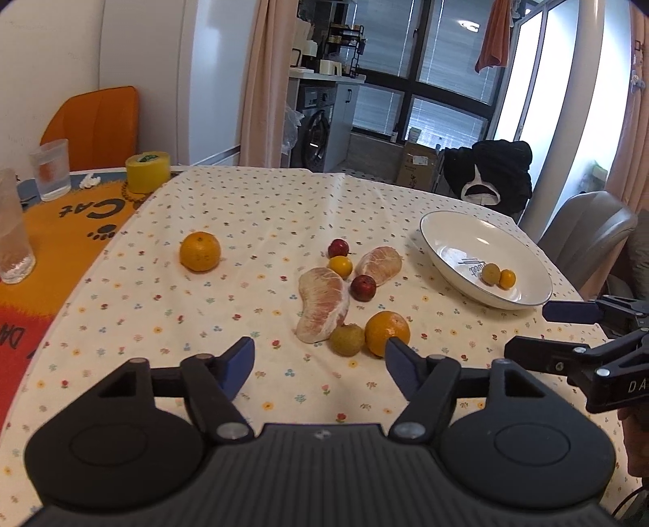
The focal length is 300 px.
The small green fruit measures 29 millimeters across.
Comparing the small green fruit and the white plate, the smaller distance from the camera belongs to the small green fruit.
The camera's distance to the yellow tape roll comes out to 409 millimeters.
